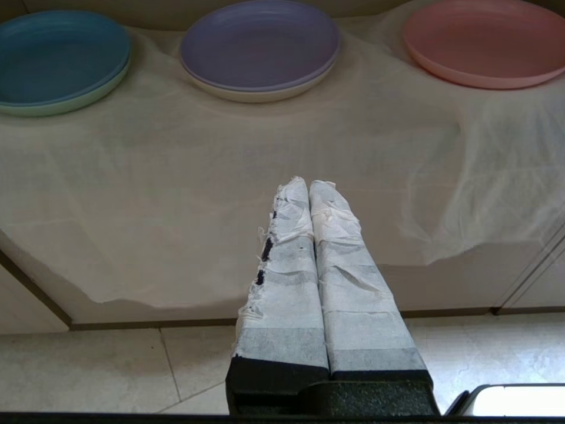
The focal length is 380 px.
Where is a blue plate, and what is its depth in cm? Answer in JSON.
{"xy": [43, 58], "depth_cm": 51.3}
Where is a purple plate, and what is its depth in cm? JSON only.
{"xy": [261, 46], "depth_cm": 50.5}
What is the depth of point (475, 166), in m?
0.429
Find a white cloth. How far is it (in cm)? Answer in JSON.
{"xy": [125, 186], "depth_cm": 42.6}
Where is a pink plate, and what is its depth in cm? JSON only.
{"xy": [499, 45], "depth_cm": 48.8}
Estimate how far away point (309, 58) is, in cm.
48.0
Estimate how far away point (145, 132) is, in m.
0.438
